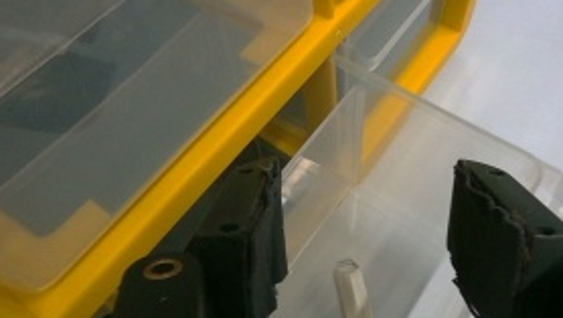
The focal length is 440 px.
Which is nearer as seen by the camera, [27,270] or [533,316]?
[533,316]

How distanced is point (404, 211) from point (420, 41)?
103 millimetres

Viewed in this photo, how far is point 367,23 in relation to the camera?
162 millimetres

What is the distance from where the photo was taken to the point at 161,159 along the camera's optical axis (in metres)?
0.119

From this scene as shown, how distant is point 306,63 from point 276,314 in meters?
0.130

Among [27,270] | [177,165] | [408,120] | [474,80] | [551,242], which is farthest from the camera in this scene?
[474,80]

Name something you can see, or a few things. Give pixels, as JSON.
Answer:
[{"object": "clear drawer", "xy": [404, 242]}]

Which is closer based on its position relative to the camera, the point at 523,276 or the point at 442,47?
the point at 523,276

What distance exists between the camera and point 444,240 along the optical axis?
0.224 metres

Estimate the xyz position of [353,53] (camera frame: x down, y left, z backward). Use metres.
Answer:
(-0.039, -0.027, -0.162)

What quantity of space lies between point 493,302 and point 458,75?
0.230 m

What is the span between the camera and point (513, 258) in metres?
0.072

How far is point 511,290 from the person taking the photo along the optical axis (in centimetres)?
7.2

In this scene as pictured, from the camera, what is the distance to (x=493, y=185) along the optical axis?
0.087m

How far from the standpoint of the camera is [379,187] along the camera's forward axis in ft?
0.801

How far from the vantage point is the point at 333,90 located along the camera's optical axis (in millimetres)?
167

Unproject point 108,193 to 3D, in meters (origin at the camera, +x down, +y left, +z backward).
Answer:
(0.009, 0.042, -0.112)

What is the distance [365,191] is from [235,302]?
17.7cm
